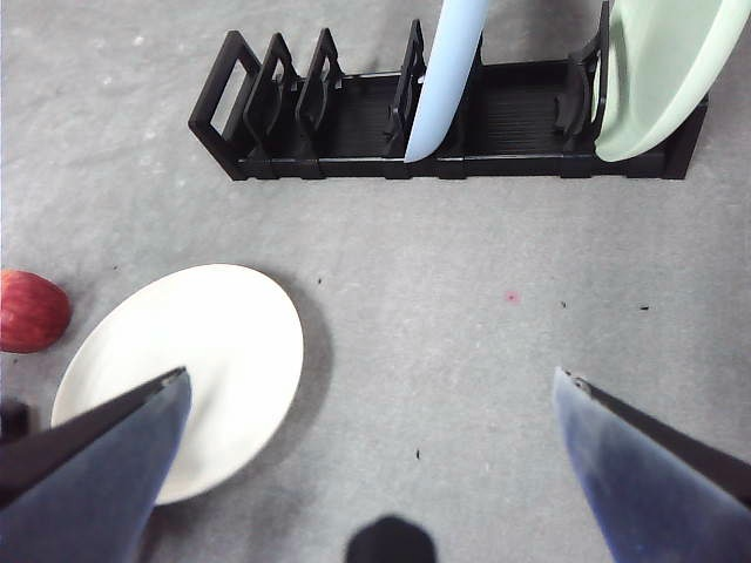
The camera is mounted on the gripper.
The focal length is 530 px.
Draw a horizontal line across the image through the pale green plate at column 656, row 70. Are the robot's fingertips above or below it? Below.
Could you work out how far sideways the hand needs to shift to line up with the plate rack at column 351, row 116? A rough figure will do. Left: 3cm.
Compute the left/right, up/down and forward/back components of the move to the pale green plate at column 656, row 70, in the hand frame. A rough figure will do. Right: 19cm, then up: 7cm, then forward: 29cm.
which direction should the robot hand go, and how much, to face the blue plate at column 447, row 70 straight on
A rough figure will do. Right: 4cm, then up: 7cm.
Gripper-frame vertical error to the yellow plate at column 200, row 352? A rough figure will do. Down: 14cm.
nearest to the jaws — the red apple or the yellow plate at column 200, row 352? The yellow plate.
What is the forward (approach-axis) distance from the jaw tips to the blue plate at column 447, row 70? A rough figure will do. 24cm.
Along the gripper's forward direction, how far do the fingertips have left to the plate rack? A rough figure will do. 42cm.
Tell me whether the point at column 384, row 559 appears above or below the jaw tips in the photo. Below.
